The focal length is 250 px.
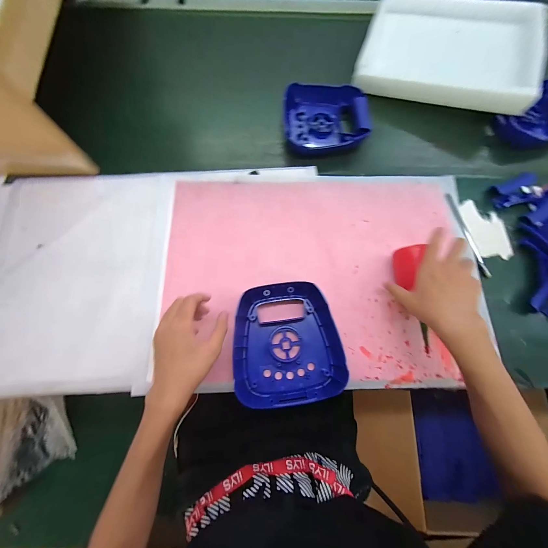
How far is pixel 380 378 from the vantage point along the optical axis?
40.3 centimetres

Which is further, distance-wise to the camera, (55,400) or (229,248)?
(55,400)

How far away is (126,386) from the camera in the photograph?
39.3 cm

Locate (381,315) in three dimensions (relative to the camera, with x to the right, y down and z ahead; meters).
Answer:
(0.185, 0.072, 0.430)

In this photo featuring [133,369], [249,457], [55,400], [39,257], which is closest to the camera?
[133,369]

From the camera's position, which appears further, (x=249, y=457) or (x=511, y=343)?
(x=249, y=457)

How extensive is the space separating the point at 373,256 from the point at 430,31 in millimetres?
688

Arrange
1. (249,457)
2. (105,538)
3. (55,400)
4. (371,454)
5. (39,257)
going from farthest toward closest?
(55,400) > (371,454) > (249,457) > (39,257) > (105,538)

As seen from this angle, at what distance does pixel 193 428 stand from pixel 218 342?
29.8 centimetres

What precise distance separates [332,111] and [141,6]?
2.050 ft

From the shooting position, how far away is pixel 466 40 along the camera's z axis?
2.086ft

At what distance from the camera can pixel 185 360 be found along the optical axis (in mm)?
299

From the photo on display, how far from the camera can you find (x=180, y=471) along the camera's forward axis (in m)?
0.460

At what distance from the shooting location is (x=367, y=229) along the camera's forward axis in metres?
0.472

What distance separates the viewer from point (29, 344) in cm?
39.4

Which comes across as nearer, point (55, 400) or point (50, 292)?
point (50, 292)

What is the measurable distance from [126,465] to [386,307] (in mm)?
432

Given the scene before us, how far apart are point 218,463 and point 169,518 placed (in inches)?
4.15

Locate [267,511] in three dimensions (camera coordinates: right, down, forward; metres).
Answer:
(-0.009, 0.362, 0.383)

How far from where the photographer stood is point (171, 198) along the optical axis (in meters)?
0.484

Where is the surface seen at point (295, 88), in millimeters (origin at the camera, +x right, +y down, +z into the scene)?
(46, -403, 546)

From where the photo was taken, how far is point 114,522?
0.289 m

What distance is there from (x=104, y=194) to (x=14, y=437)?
1.053 metres
